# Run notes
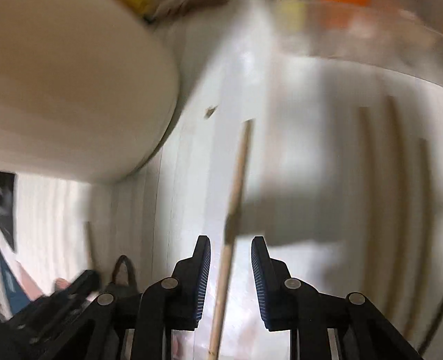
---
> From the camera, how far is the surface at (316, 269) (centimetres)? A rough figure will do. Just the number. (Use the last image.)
12
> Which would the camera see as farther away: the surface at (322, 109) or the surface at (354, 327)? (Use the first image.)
surface at (322, 109)
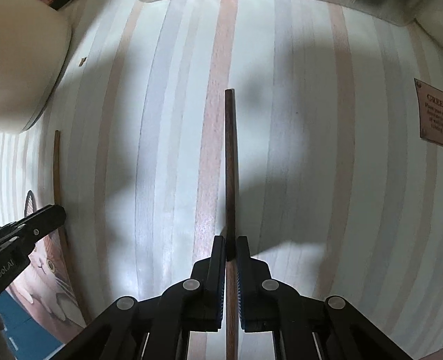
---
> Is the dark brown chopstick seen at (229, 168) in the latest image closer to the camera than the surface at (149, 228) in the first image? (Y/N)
Y
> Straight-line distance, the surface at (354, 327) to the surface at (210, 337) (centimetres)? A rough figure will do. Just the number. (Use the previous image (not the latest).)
13
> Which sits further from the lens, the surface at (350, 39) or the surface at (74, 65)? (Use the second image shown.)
surface at (74, 65)
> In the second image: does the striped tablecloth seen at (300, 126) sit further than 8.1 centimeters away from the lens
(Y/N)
Y
